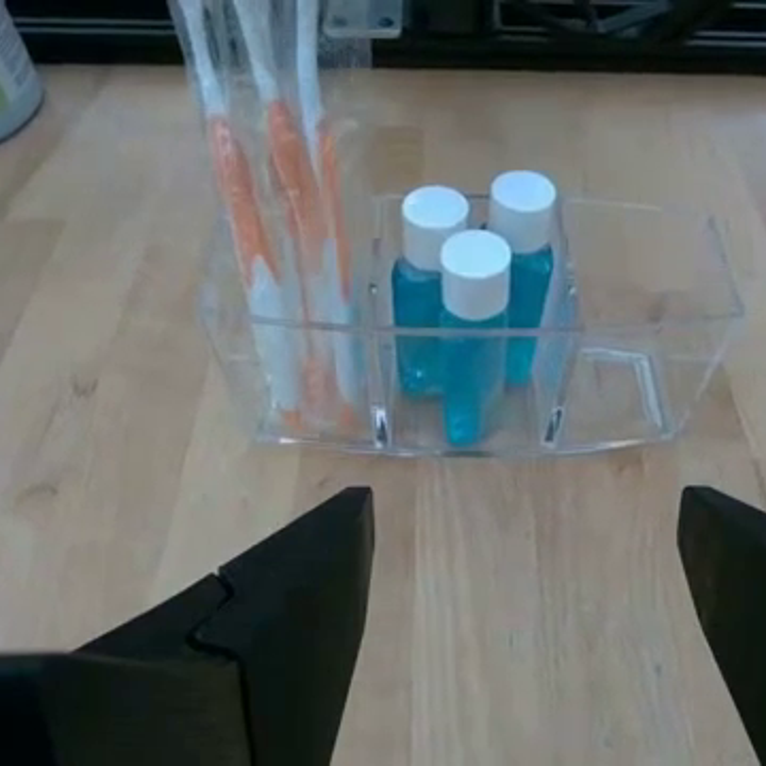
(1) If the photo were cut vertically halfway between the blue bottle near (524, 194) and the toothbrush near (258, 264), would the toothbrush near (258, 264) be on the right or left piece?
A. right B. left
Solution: B
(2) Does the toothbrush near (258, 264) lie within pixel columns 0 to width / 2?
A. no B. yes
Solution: B
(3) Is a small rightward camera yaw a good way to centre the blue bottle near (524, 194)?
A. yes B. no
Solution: A
